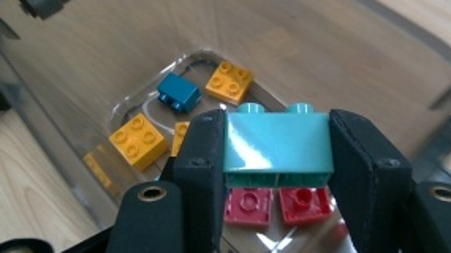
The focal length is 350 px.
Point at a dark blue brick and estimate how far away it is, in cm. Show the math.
Location: (178, 90)
Endpoints: (161, 80), (194, 105)
Size in pixels = sqrt((194 - 161)^2 + (105 - 80)^2) = 41 px
Actual size ≈ 3.6 cm
Distance from the camera = focal length * actual size / size in pixels = 350 * 3.6 / 41 = 30.7 cm
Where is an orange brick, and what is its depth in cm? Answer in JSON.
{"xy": [138, 139], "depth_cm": 26.1}
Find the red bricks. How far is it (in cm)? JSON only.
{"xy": [304, 207], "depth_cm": 23.1}
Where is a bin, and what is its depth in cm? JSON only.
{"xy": [435, 60], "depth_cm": 15.7}
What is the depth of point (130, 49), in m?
0.29
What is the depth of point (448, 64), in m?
0.15
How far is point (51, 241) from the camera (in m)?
0.25
